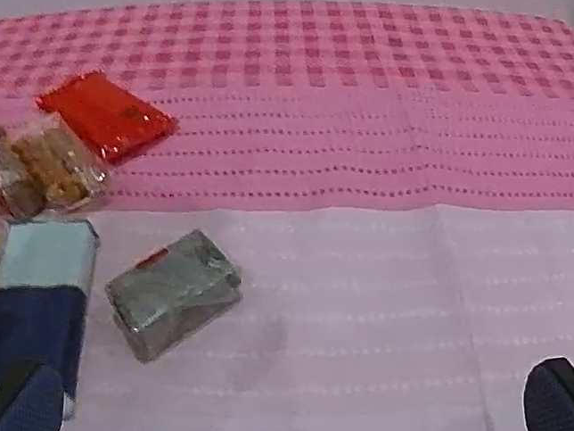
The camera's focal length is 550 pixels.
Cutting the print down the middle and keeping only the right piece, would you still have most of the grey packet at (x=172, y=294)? no
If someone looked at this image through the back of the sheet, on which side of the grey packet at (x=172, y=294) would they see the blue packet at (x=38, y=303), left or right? right
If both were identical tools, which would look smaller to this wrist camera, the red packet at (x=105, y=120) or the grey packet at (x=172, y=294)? the red packet
